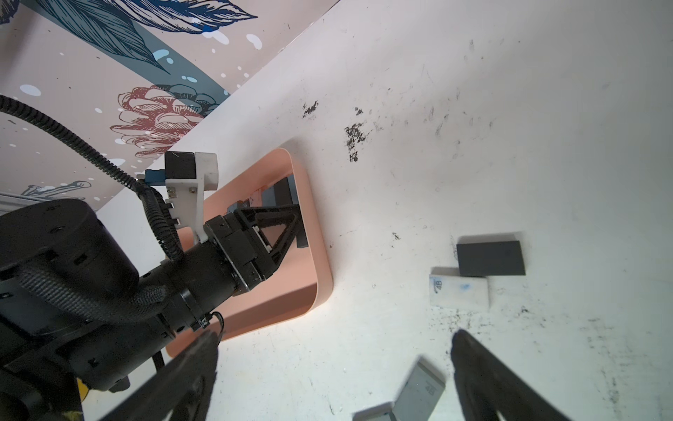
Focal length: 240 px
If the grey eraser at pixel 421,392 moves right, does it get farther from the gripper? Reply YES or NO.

YES

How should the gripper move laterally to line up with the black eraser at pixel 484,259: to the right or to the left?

Right

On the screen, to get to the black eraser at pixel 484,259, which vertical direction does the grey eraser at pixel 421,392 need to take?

Up

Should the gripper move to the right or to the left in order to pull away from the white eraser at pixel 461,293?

Left

